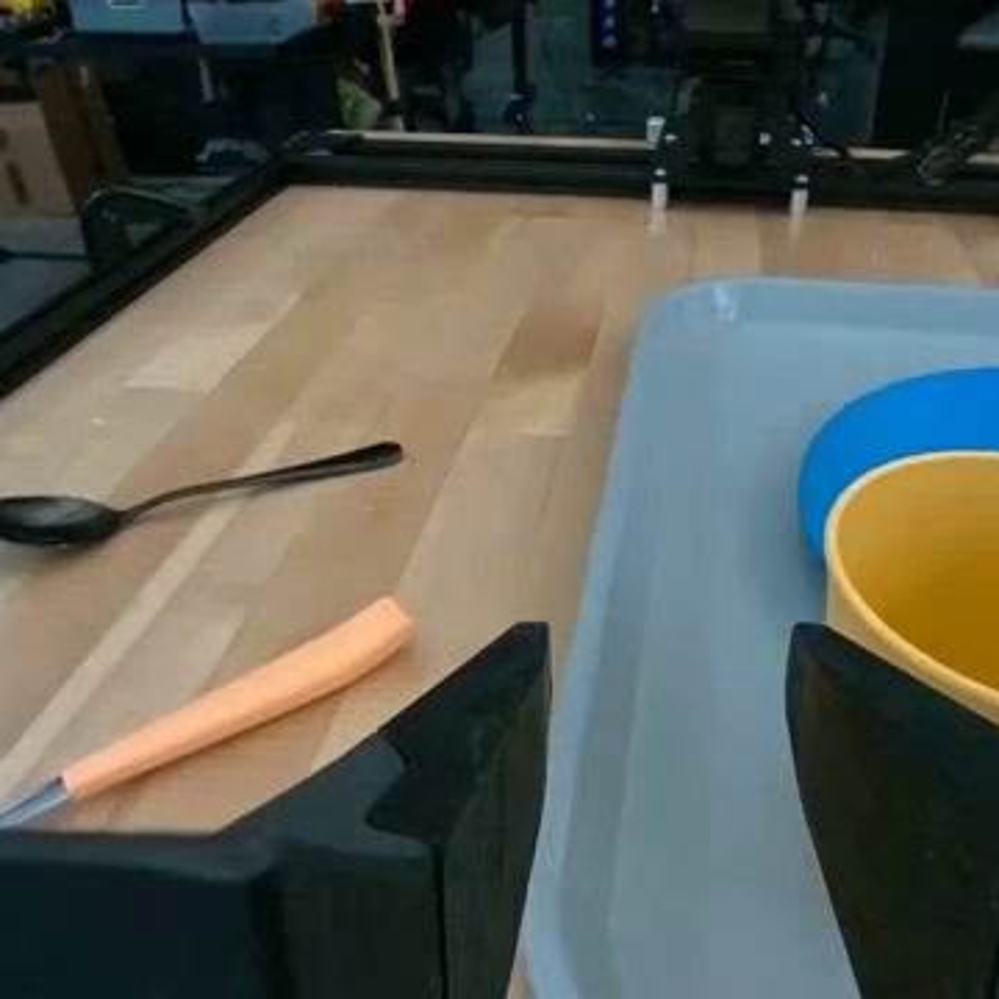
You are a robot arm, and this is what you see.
depth at the dark spoon at (45, 520): 0.337 m
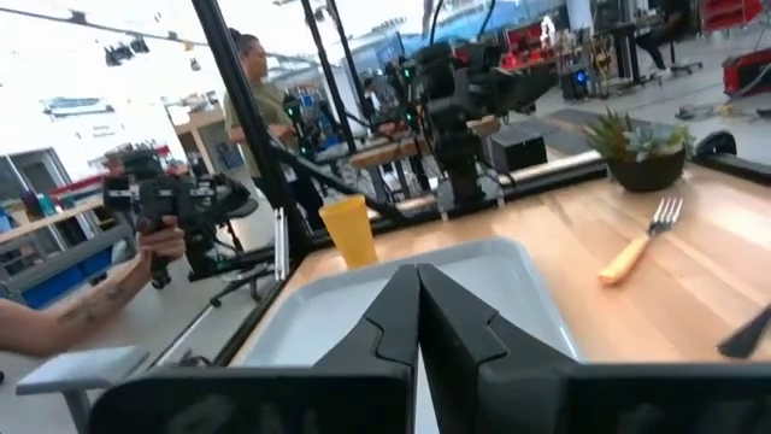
depth at the spoon at (749, 332): 0.313 m
